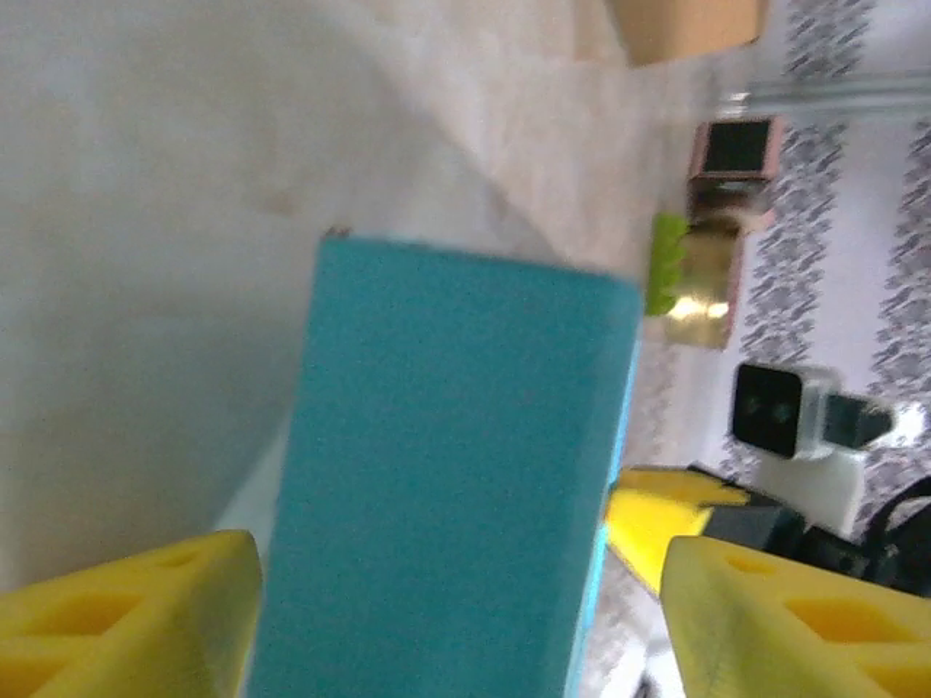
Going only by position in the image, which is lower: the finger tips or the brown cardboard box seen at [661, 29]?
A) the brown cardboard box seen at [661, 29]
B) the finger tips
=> B
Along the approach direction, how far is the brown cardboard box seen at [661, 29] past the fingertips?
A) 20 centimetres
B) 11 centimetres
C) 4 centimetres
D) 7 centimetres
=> A
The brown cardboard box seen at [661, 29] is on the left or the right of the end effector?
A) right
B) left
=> A
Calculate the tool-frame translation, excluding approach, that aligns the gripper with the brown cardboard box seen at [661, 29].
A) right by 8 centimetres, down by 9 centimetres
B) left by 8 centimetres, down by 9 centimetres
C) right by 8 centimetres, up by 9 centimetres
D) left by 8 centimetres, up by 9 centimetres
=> C
